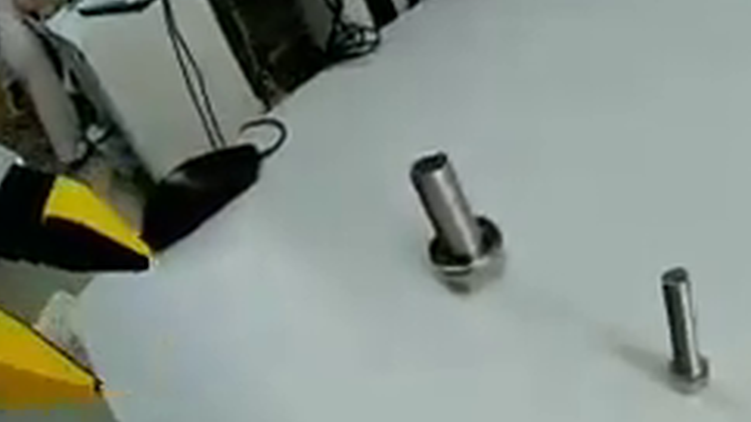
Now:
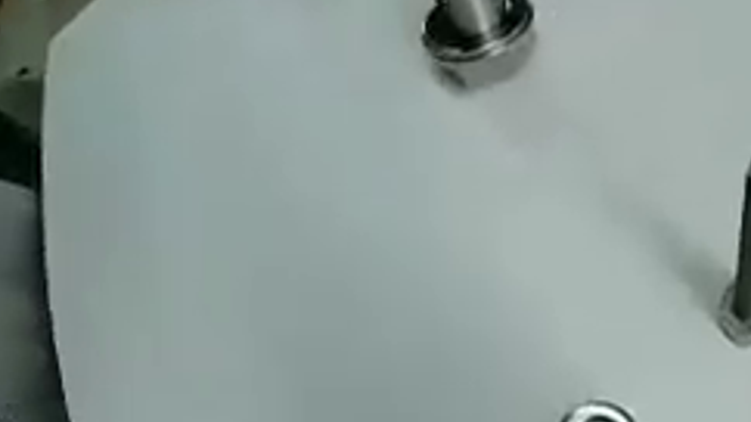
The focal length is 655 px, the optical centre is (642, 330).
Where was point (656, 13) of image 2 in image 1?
[577, 213]
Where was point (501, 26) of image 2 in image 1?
[482, 246]
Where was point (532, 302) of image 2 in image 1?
[554, 406]
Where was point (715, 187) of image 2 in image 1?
[646, 311]
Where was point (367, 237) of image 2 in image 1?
[430, 397]
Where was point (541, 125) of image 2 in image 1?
[526, 302]
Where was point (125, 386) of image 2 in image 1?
out of view
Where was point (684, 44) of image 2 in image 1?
[601, 229]
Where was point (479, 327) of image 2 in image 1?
out of view
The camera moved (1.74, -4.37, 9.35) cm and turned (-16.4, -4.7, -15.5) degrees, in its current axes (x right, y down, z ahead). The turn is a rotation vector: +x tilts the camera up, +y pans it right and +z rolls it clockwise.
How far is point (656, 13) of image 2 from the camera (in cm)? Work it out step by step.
In image 1: (577, 213)
Lens distortion: too large to triangulate
Depth ≈ 20.5 cm
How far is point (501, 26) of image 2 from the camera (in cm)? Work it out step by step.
In image 1: (482, 246)
Lens distortion: too large to triangulate
Depth ≈ 18.4 cm
